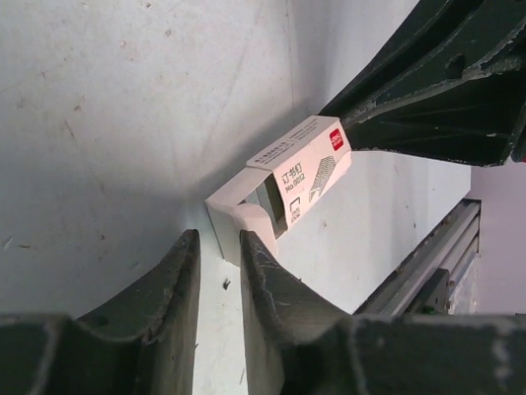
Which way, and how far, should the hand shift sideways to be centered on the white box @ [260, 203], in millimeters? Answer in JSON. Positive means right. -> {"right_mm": 15}
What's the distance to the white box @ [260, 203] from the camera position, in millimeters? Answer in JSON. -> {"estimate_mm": 158}
